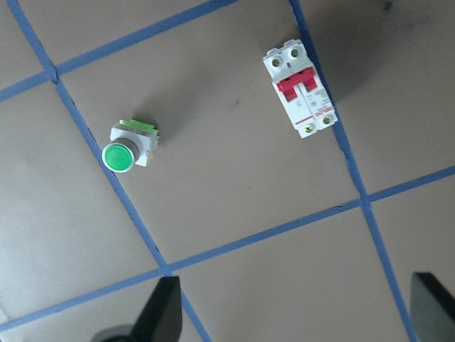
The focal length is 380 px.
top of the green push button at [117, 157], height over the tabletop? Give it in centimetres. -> About 6.2 cm.
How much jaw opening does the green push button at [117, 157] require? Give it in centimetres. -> About 2.5 cm.
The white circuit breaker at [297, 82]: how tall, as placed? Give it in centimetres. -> About 6.9 cm.
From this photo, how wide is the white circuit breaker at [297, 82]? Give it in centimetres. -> About 3.5 cm.
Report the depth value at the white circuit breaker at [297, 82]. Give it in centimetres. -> About 29.9 cm.
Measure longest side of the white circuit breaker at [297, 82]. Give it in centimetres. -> About 7.7 cm.
